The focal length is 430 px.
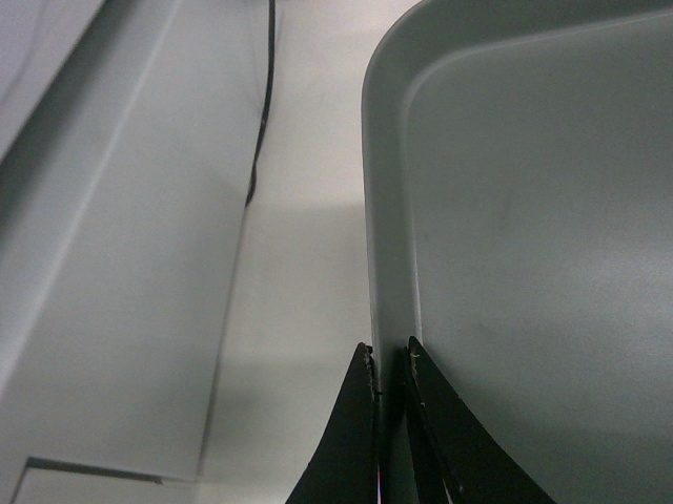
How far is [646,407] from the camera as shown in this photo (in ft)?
0.30

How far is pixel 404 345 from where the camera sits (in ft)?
0.33

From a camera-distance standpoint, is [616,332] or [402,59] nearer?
[616,332]

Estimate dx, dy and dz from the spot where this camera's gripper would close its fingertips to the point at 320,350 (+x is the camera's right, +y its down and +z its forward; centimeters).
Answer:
(-2.1, 2.4, 11.8)

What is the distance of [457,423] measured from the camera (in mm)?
73

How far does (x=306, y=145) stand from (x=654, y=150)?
0.21m

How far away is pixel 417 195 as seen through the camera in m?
0.12

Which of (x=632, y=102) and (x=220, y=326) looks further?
(x=220, y=326)

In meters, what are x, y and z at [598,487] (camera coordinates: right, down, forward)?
(0.054, 0.048, 0.088)

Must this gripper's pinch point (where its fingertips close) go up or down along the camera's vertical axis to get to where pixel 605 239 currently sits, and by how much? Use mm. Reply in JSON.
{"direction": "up", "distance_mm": 28}

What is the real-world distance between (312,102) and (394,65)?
0.19m

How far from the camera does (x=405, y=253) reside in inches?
4.62

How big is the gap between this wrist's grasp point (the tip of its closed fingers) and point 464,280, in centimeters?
3.2

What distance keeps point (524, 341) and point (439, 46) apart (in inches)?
3.66

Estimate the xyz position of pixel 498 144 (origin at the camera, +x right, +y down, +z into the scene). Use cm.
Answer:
(4.5, -3.4, 12.3)

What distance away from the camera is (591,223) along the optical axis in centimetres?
10.7

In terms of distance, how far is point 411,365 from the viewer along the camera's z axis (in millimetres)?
85

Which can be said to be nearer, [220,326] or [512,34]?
[512,34]

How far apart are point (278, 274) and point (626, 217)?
183 millimetres

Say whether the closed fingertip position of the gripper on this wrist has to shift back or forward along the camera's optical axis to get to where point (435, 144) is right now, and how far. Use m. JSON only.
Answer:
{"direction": "forward", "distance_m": 0.028}

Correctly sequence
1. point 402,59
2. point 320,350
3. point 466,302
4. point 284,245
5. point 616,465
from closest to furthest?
1. point 616,465
2. point 466,302
3. point 402,59
4. point 320,350
5. point 284,245

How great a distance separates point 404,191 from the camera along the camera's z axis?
0.12 meters

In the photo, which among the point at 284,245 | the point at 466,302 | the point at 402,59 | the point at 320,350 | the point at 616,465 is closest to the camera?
the point at 616,465

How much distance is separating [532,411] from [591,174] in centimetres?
6.5

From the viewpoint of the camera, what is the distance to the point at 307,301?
0.24m

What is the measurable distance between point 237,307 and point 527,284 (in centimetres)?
17.5

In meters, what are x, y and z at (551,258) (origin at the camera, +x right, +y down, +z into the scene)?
(0.053, 0.000, 0.108)
